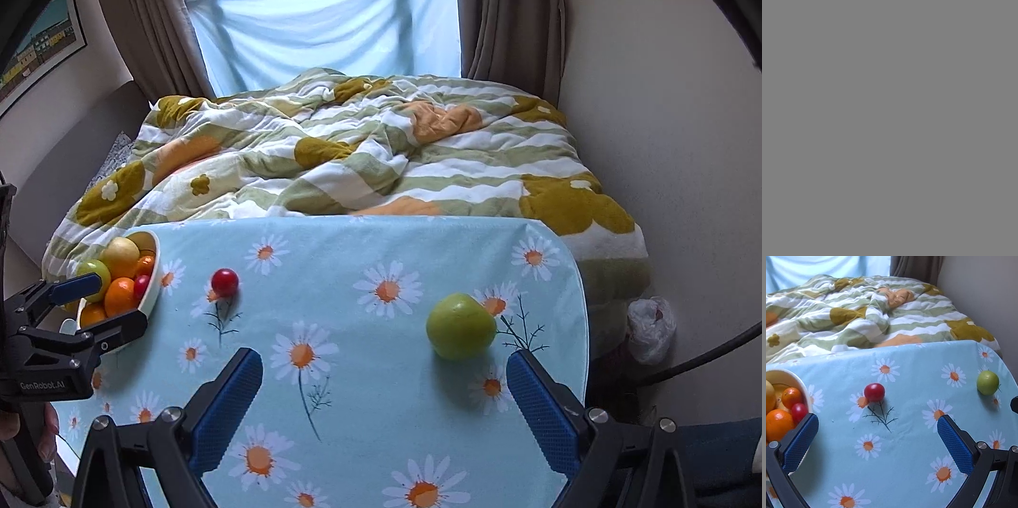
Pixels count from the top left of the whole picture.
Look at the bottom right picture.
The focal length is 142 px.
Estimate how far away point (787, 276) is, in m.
0.90
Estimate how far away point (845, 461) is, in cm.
17.7
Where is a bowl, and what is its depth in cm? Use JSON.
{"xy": [797, 377], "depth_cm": 20.7}
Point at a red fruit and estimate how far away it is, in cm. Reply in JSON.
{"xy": [874, 392], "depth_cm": 21.6}
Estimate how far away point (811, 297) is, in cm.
68.2
